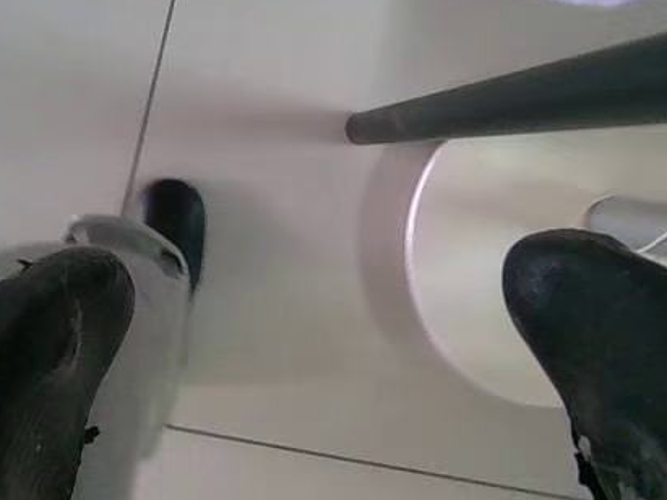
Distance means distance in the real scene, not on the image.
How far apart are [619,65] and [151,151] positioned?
494 mm

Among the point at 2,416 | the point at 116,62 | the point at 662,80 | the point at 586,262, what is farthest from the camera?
the point at 116,62

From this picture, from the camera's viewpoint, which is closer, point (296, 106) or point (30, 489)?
point (30, 489)

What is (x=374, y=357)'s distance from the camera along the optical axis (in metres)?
0.704

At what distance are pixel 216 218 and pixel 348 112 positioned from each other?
6.68 inches

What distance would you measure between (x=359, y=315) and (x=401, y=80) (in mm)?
245

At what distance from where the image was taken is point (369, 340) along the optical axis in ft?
2.296

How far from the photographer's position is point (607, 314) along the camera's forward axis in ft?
0.273

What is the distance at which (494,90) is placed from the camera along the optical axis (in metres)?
0.303

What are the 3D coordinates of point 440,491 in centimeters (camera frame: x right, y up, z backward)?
(11.2, -25.8, -74.4)

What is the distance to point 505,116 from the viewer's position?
296 millimetres

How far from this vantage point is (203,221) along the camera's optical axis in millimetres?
629

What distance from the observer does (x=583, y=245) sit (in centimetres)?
9.2

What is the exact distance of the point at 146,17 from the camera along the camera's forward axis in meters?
0.605

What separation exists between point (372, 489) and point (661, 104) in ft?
1.984

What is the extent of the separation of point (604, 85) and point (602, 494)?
0.527ft

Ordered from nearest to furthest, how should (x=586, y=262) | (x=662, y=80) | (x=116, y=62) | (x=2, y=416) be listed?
(x=2, y=416), (x=586, y=262), (x=662, y=80), (x=116, y=62)

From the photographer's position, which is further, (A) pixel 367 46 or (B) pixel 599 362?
(A) pixel 367 46

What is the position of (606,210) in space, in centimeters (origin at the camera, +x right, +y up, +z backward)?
(27.1, 4.1, -69.2)

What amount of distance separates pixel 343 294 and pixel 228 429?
7.10 inches

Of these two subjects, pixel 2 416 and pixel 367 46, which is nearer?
pixel 2 416

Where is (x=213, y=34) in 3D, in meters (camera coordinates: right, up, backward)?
(-0.118, 0.210, -0.623)

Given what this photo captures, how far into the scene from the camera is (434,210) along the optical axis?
679 millimetres
